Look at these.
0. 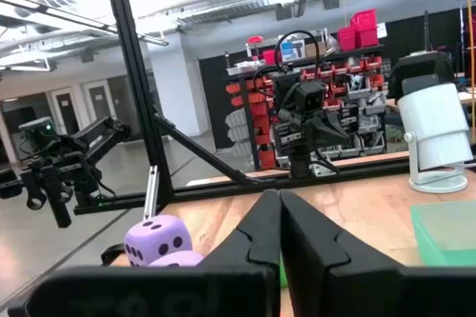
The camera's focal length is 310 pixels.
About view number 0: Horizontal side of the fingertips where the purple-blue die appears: left
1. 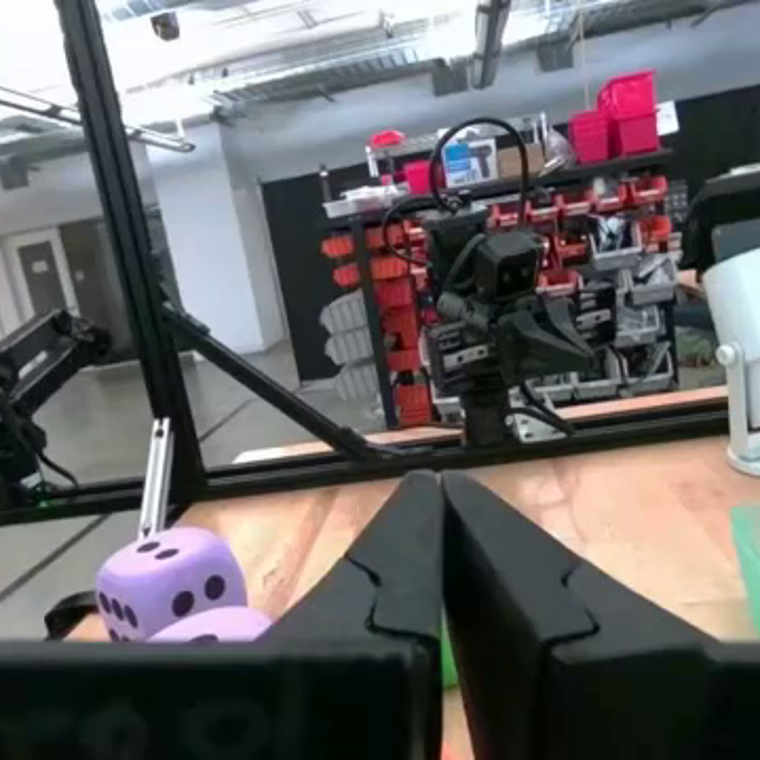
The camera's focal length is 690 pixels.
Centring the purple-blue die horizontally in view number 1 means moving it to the right.
